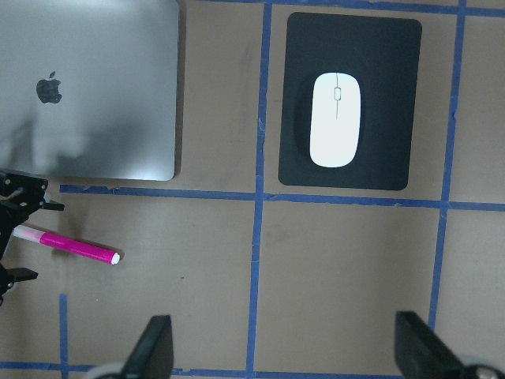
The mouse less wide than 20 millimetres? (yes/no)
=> no
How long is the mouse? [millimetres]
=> 112 millimetres
